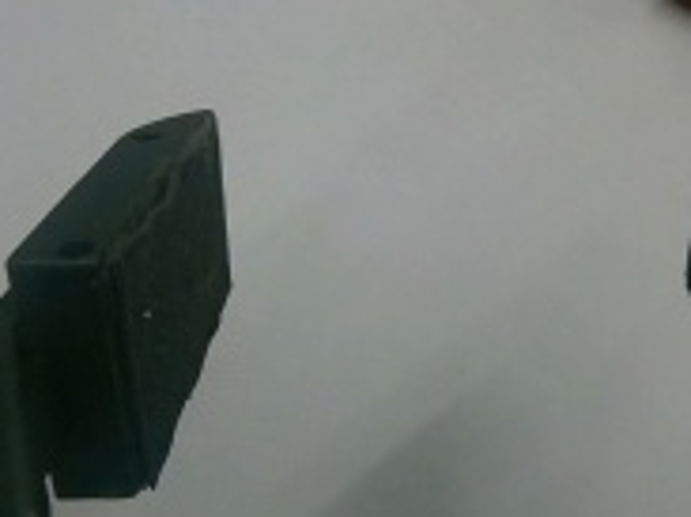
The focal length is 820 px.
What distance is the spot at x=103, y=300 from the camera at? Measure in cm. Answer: The spot at x=103, y=300 sits about 7.4 cm away.
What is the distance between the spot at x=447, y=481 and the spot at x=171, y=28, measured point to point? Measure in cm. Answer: Roughly 13.2 cm.
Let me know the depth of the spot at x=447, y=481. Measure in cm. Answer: 13.4 cm or so.
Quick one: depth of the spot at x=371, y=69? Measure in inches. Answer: 7.7 in.
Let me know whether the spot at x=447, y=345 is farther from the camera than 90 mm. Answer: Yep.
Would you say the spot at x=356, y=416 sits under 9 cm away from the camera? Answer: Nope.
